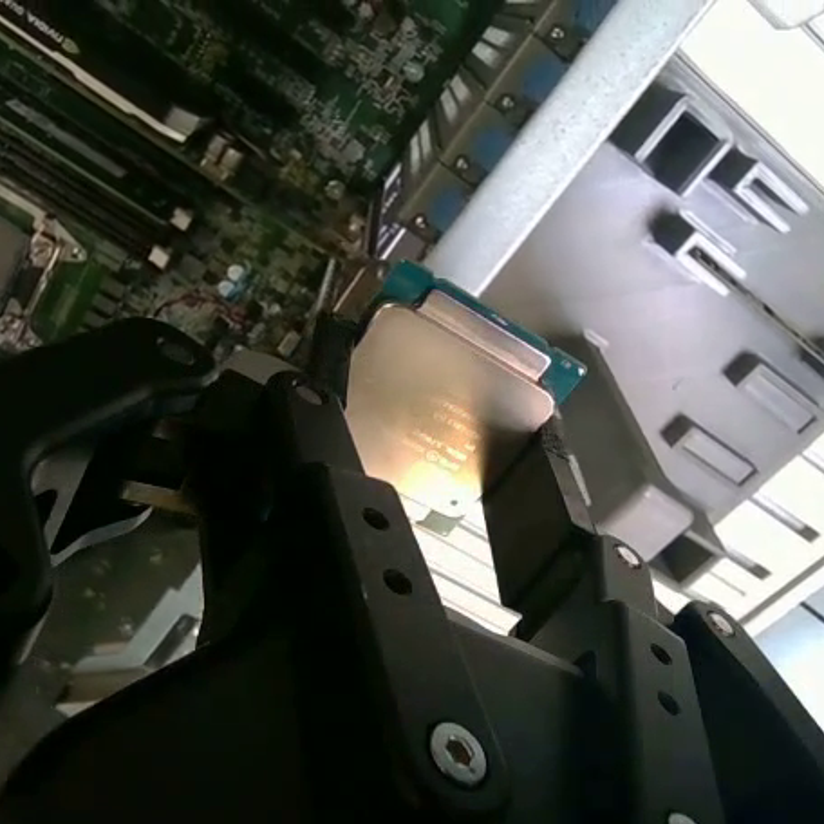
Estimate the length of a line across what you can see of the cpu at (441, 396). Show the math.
Physical size ≈ 3.8 cm
Opposite edges: (356, 344), (511, 440)
Size in pixels = sqrt((511 - 356)^2 + (440 - 344)^2) = 182 px
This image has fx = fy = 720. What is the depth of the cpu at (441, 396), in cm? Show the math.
Depth = focal length * physical size / size in pixels = 720 * 3.8 / 182 = 15.0 cm
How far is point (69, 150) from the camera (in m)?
0.301
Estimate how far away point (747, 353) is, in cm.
37.5
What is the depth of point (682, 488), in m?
0.422
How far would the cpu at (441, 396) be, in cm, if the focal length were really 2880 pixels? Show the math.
Depth = focal length * physical size / size in pixels = 2880 * 3.8 / 182 = 60.1 cm
